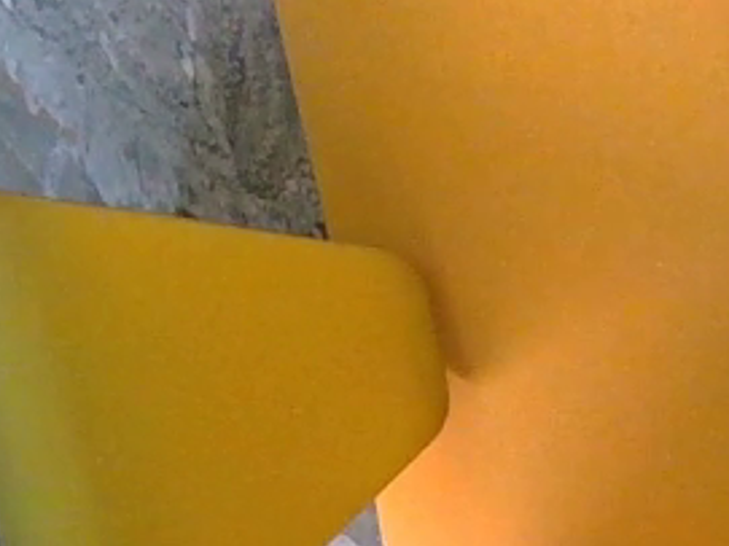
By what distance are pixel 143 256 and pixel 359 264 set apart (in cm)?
1.9

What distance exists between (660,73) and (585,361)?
23 millimetres

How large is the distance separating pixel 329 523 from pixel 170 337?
19 mm

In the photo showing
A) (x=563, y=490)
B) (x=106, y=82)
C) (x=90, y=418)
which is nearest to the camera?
(x=90, y=418)

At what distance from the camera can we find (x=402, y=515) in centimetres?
10.3

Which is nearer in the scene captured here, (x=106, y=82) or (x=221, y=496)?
(x=221, y=496)

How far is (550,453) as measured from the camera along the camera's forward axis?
8.4 centimetres

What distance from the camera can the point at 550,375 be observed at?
0.081 meters

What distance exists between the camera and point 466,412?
0.090 meters

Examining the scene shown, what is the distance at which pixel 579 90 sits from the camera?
70 mm

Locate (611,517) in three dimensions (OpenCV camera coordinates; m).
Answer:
(0.020, 0.019, 0.081)

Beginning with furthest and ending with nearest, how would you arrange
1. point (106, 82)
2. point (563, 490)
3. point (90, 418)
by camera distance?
point (106, 82) → point (563, 490) → point (90, 418)

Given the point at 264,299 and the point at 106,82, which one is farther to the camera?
the point at 106,82

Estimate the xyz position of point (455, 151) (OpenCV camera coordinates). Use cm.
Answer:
(0.7, -0.9, 8.1)

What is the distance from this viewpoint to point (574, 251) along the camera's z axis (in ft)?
0.245

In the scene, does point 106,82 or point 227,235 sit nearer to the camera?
point 227,235

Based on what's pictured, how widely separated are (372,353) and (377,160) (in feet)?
0.057

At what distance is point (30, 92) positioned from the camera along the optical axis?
5.20 inches

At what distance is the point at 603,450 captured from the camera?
0.079 m

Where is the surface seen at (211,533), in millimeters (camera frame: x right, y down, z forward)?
(-10, 17, 67)

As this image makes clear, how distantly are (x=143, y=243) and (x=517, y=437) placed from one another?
0.036 m

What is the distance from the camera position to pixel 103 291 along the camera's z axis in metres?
0.063
